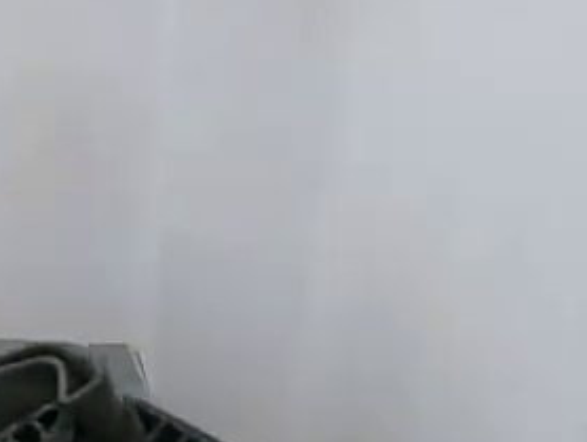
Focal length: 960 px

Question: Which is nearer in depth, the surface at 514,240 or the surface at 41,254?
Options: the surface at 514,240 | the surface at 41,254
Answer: the surface at 514,240

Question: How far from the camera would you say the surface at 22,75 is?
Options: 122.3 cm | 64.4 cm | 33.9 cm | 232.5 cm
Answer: 122.3 cm

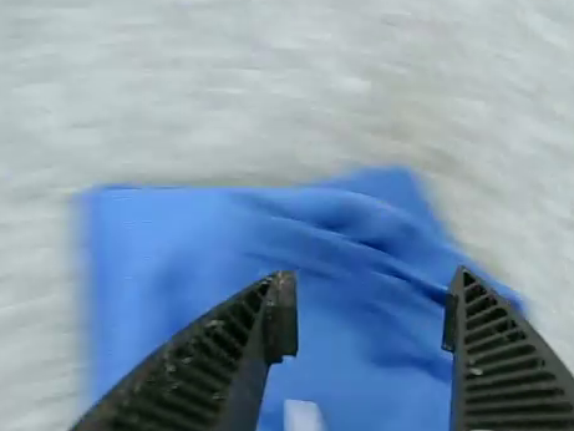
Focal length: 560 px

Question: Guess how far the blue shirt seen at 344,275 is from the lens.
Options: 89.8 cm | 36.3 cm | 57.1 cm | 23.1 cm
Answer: 23.1 cm

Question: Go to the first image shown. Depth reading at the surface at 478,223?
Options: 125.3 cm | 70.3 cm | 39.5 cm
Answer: 70.3 cm

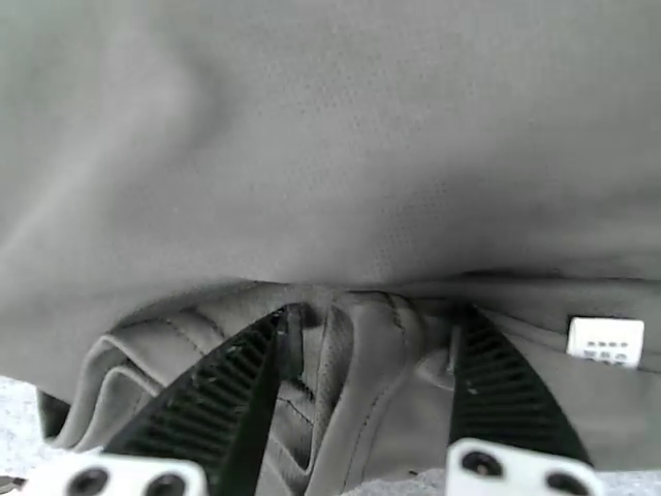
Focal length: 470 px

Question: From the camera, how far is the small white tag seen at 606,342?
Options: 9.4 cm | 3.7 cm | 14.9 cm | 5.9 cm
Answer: 14.9 cm

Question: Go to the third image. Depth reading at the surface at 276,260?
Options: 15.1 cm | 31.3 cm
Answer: 15.1 cm

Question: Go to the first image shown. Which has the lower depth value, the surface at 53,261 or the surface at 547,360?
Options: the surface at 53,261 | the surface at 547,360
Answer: the surface at 547,360

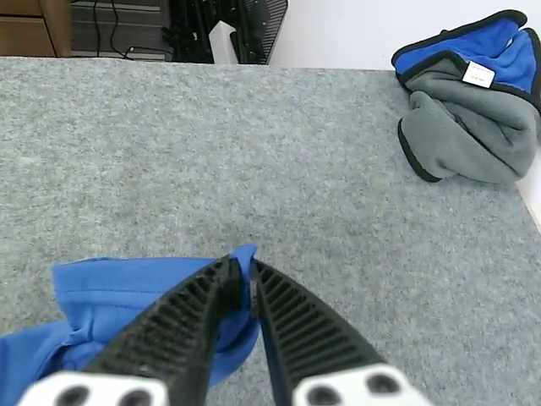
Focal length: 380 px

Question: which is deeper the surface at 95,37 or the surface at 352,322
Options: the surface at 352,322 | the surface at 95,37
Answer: the surface at 95,37

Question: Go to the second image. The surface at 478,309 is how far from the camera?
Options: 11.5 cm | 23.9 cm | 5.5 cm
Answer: 11.5 cm

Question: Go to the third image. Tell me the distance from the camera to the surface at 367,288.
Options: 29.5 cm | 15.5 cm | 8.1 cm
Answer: 15.5 cm

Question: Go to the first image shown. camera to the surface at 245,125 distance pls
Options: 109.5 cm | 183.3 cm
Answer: 109.5 cm

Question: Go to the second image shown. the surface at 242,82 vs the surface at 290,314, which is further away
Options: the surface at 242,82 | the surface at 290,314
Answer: the surface at 242,82

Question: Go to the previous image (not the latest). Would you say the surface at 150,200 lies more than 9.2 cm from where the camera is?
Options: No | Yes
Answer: Yes

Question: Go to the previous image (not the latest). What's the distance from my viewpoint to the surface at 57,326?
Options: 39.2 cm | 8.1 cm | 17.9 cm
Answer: 17.9 cm

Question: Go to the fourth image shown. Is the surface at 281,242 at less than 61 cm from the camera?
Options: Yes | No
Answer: Yes

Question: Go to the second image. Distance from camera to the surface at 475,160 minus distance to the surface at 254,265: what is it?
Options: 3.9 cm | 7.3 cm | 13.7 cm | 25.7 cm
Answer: 3.9 cm

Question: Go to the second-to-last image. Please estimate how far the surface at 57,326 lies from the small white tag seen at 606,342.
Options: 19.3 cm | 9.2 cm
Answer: 19.3 cm

